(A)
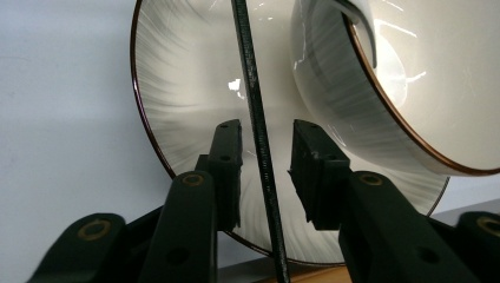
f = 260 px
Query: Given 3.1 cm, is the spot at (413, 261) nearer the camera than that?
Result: no
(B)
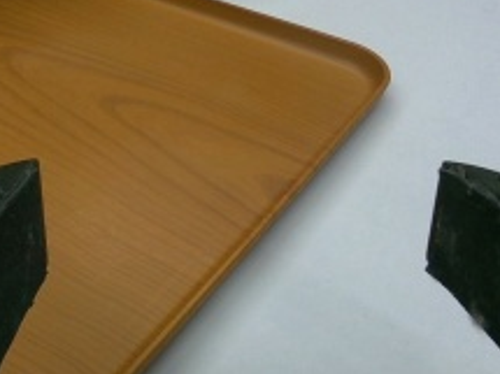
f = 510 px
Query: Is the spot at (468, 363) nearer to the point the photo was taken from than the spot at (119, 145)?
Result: yes
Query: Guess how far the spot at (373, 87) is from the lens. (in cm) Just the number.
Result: 28
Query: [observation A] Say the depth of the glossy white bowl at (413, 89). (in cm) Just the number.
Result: 14
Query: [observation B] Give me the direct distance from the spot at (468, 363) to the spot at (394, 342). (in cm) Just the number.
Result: 2
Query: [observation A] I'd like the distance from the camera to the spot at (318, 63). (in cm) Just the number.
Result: 9
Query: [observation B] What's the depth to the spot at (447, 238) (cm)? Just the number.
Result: 10
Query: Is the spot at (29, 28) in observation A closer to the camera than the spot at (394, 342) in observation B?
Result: yes
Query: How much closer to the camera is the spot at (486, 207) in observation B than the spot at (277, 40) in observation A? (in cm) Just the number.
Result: 6
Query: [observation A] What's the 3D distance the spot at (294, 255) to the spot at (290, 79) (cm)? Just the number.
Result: 9
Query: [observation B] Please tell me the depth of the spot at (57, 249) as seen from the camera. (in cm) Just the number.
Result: 19
